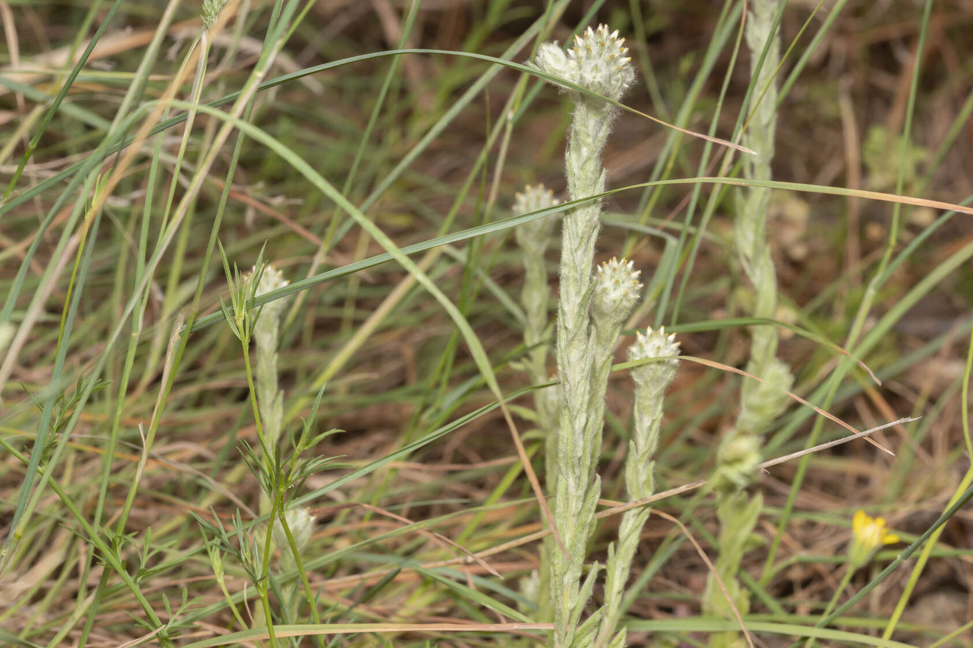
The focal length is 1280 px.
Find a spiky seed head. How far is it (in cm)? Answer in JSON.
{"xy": [590, 63], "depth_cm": 16.3}
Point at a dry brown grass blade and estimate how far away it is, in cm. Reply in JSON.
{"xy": [902, 200], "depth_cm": 18.4}
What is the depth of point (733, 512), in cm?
21.3
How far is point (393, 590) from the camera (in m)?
0.227
